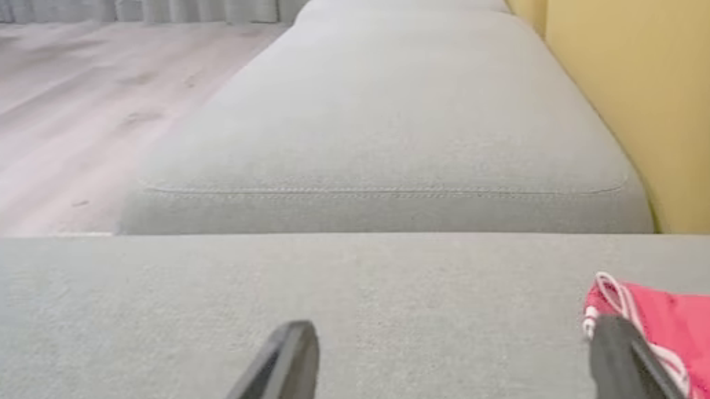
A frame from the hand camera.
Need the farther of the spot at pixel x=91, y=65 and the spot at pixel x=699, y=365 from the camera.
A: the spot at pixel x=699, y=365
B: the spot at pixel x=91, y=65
B

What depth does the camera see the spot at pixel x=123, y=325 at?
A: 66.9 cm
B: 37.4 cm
B

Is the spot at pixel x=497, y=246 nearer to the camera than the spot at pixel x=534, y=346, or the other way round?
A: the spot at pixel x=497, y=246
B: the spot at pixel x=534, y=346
B

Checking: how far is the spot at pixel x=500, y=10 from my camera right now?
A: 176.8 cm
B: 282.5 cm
A

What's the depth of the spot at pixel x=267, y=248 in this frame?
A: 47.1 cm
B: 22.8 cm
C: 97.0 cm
A

